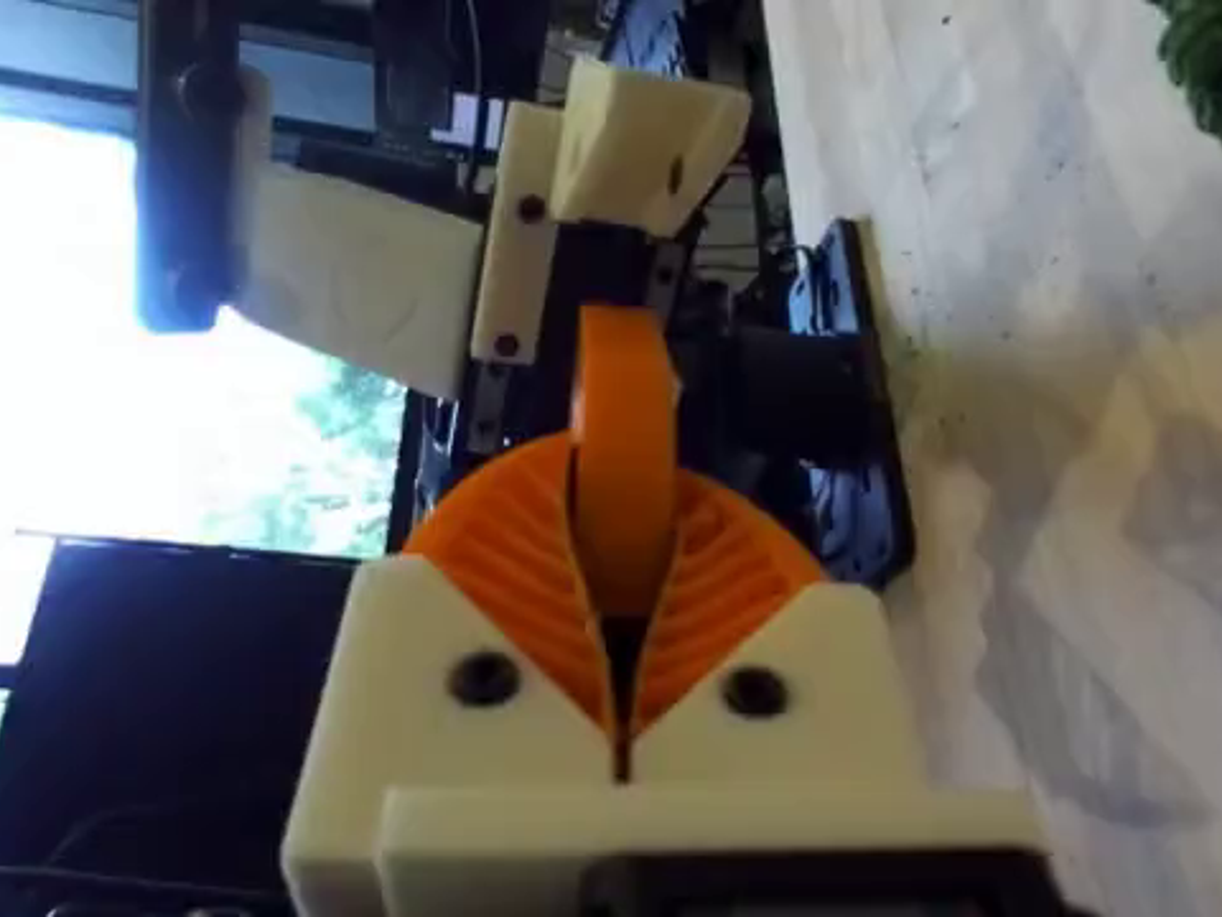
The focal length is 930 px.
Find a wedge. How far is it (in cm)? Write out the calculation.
Pixel: (625, 444)
Edge pixels: (574, 462), (675, 462)
Apparent span = 675 - 574 = 101 px
Real span ~ 2.0 cm
Distance from the camera = focal length * real span / apparent span = 930 * 2.0 / 101 = 18.4 cm
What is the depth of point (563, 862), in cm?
10.9
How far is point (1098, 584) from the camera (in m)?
0.289
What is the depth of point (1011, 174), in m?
0.365
